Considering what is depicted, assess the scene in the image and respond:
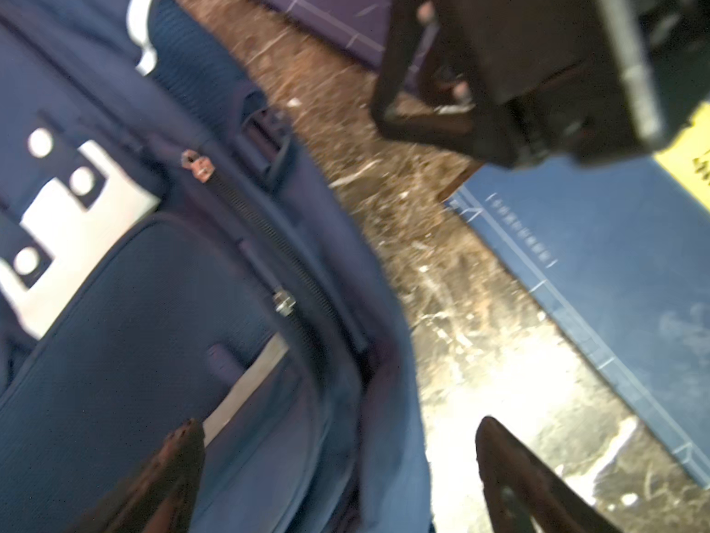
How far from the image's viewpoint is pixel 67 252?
0.570ft

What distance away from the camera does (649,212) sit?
17.0cm

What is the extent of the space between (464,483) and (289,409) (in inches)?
4.58

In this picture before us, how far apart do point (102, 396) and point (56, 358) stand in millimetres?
36

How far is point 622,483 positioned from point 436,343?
0.378ft

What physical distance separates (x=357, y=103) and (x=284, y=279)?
122 millimetres

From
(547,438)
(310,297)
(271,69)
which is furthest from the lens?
(271,69)

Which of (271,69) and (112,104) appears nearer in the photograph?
(112,104)

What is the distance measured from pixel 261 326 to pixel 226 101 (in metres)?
0.115

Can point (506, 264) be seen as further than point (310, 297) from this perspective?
Yes

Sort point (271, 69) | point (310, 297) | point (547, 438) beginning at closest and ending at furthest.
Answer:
point (310, 297), point (547, 438), point (271, 69)

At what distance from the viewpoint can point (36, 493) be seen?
0.168m

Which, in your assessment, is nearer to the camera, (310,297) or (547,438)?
(310,297)

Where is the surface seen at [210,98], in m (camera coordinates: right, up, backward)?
(-0.080, 0.087, -0.165)

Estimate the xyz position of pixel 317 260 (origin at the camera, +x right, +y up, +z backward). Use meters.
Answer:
(-0.020, 0.003, -0.164)

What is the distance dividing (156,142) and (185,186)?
0.028m

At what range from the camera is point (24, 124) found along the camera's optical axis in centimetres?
17.4

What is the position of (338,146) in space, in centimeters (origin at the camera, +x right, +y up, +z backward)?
(-1.1, 7.4, -20.3)

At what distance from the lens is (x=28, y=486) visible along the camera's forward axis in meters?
0.168

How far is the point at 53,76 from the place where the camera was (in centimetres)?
17.2

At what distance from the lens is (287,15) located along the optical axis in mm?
206

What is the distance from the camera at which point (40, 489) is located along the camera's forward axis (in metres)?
0.167

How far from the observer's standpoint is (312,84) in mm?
207
